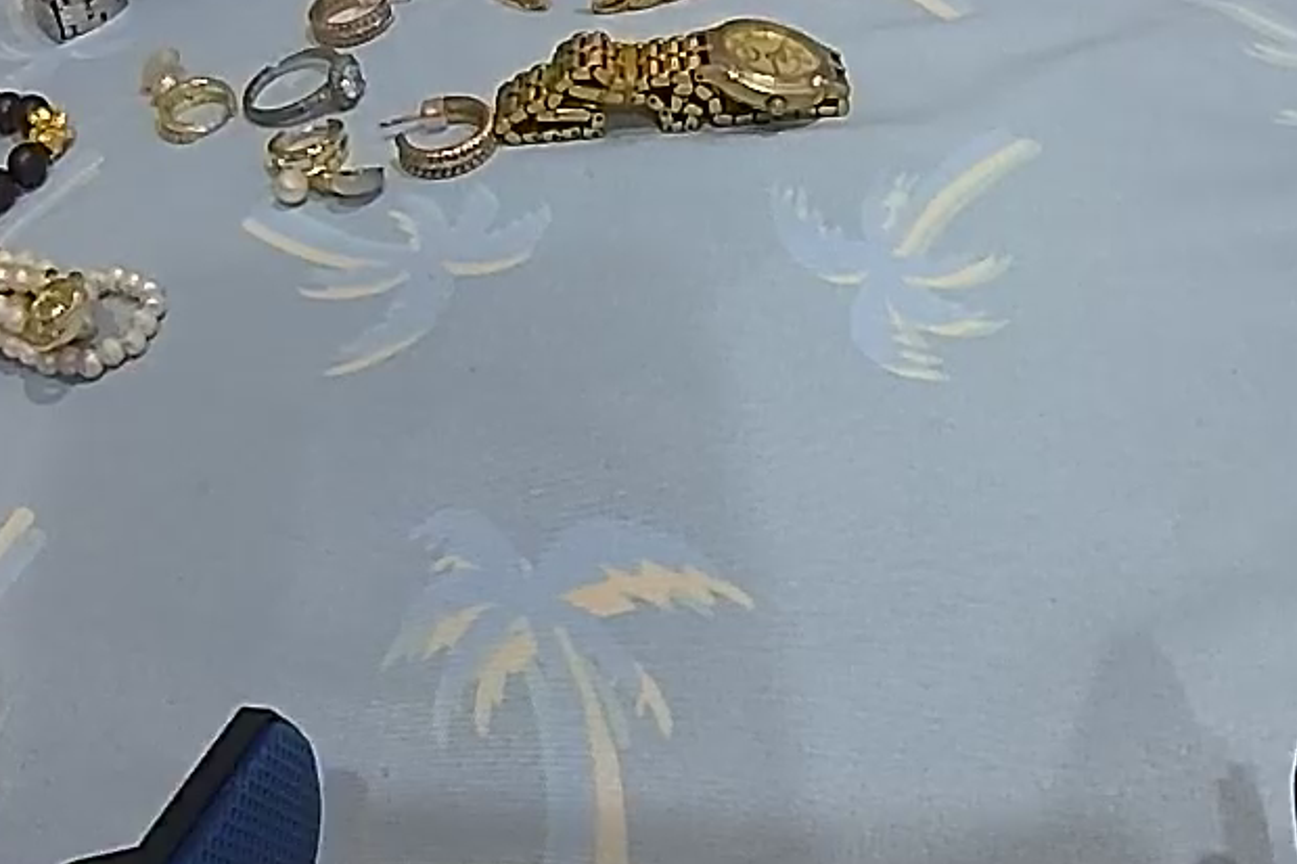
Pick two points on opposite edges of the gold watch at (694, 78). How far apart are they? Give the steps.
Actual size ~ 5.8 cm
Endpoints: (500, 89), (843, 70)
Size in the image = sqrt((843 - 500)**2 + (89 - 70)**2) = 344 px
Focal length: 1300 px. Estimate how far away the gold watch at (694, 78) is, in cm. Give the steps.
Distance = focal length * actual size / size in the image = 1300 * 5.8 / 344 = 21.9 cm
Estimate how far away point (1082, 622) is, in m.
0.149
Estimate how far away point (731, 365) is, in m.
0.177
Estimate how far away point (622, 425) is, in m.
0.170
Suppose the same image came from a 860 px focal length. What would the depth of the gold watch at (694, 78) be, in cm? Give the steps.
Distance = focal length * actual size / size in the image = 860 * 5.8 / 344 = 14.5 cm
